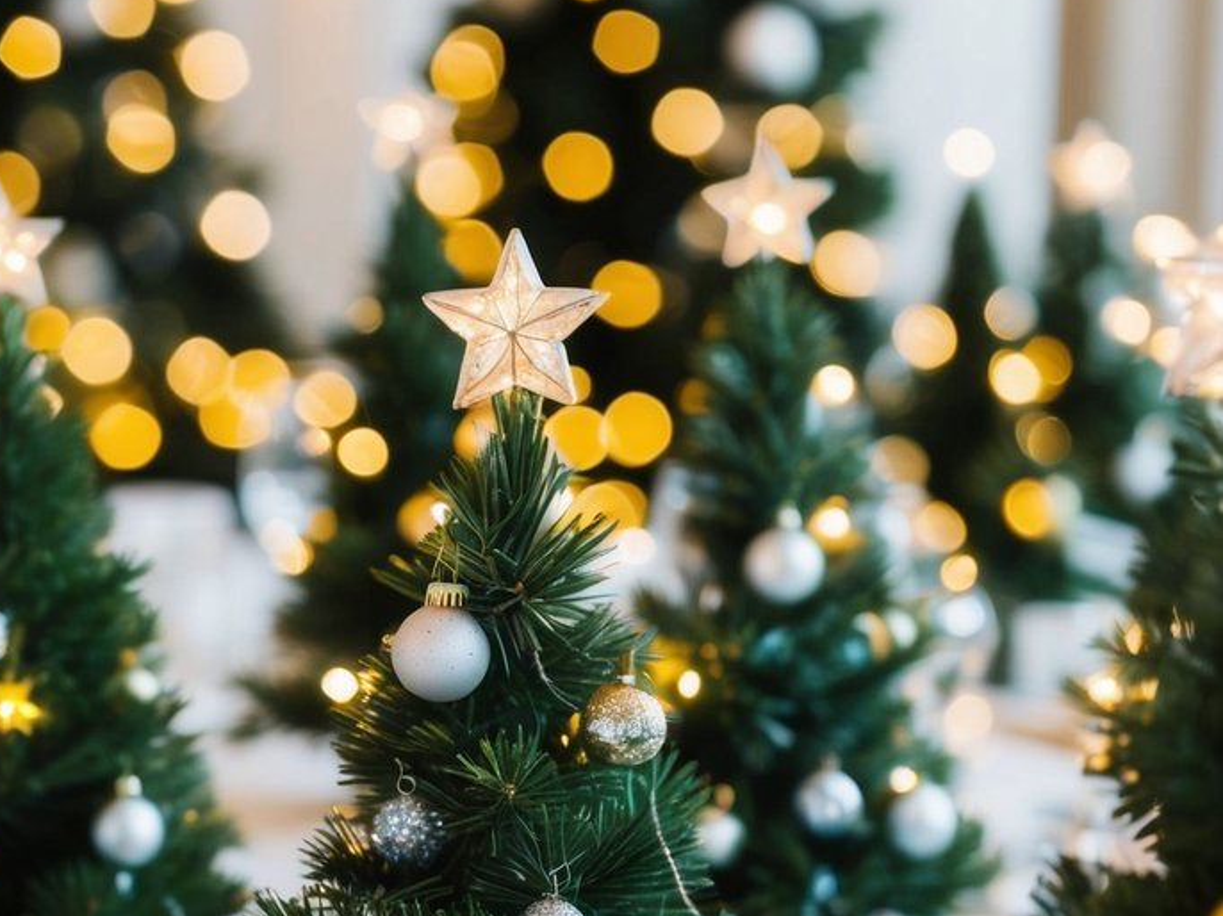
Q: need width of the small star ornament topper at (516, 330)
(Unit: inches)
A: 1.9 inches
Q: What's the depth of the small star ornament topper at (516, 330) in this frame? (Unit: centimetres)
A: 97.3 centimetres
